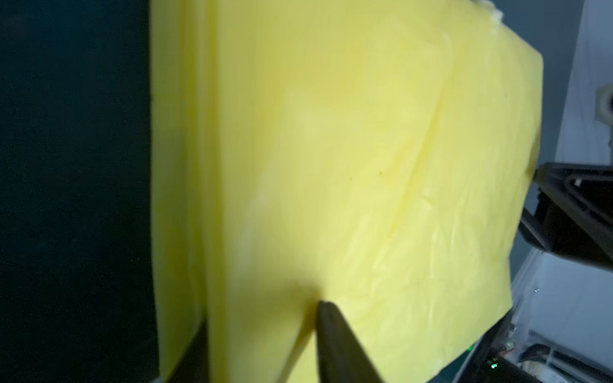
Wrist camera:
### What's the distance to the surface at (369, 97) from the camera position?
3.2 inches

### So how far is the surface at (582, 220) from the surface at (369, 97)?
7.1 inches

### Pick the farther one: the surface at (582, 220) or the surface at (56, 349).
the surface at (582, 220)

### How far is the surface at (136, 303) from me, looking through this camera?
2.9 inches

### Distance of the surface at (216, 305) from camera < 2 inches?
no

